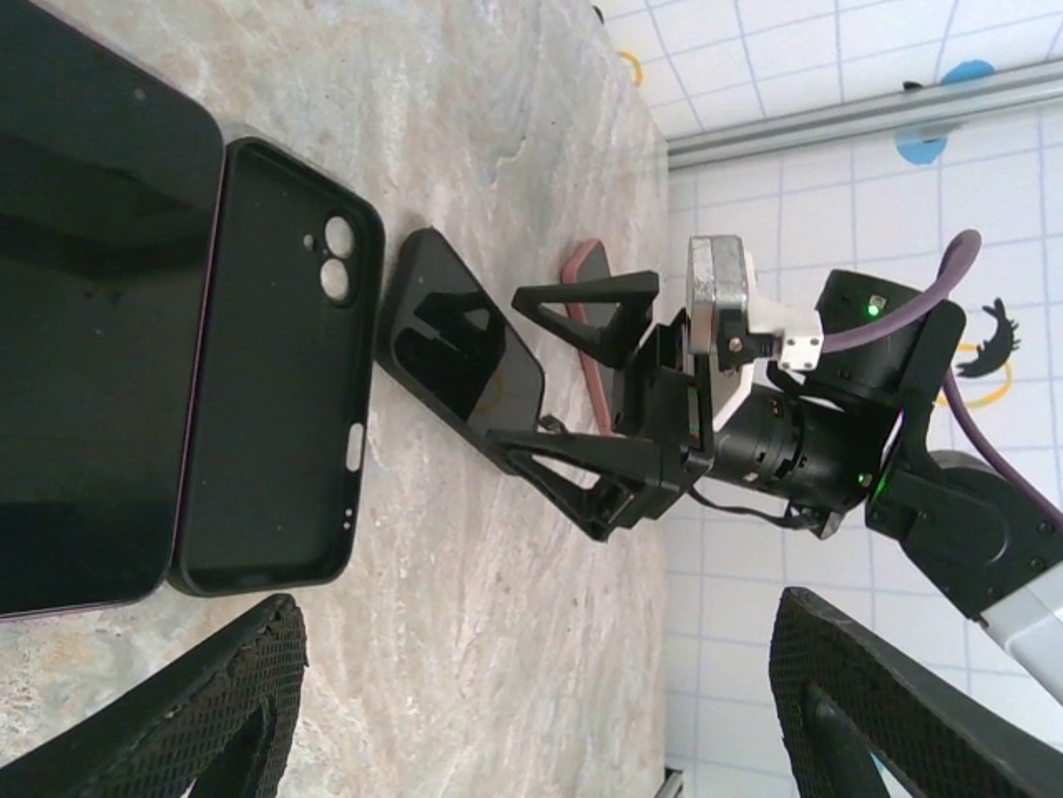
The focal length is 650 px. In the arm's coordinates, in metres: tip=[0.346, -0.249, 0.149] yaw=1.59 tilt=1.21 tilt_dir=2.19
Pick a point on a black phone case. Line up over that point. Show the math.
Black phone case: pixel (286, 358)
Spot straight below the gripper: (24, 565)
Offset right in the image ≈ 0.082 m
Offset up in the image ≈ 0.059 m
Image right, in the arm's axes = (cos(yaw), sin(yaw)) = (cos(1.59), sin(1.59)) = (-0.019, 1.000)
Image up, in the arm's axes = (-sin(yaw), cos(yaw)) = (-1.000, -0.019)
Move = offset right × image right + offset up × image up = 0.082 × (-0.019, 1.000) + 0.059 × (-1.000, -0.019) = (-0.061, 0.081) m
Goal = tip + move = (0.346, -0.249) + (-0.061, 0.081) = (0.285, -0.168) m
Distance to move = √((-0.061)² + 0.081²) = 0.101 m
Lined up before moving (within 0.02 m)? 0.101 ≥ 0.02, so no
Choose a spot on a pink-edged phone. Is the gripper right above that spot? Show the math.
Pink-edged phone: pixel (588, 265)
Spot straight below the gripper: (24, 565)
Offset right in the image ≈ 0.356 m
Offset up in the image ≈ 0.162 m
Image right, in the arm's axes = (cos(yaw), sin(yaw)) = (cos(1.59), sin(1.59)) = (-0.019, 1.000)
Image up, in the arm's axes = (-sin(yaw), cos(yaw)) = (-1.000, -0.019)
Move = offset right × image right + offset up × image up = 0.356 × (-0.019, 1.000) + 0.162 × (-1.000, -0.019) = (-0.169, 0.353) m
Goal = tip + move = (0.346, -0.249) + (-0.169, 0.353) = (0.177, 0.104) m
Distance to move = √((-0.169)² + 0.353²) = 0.391 m
Lined up (within 0.02 m)? 0.391 ≥ 0.02, so no
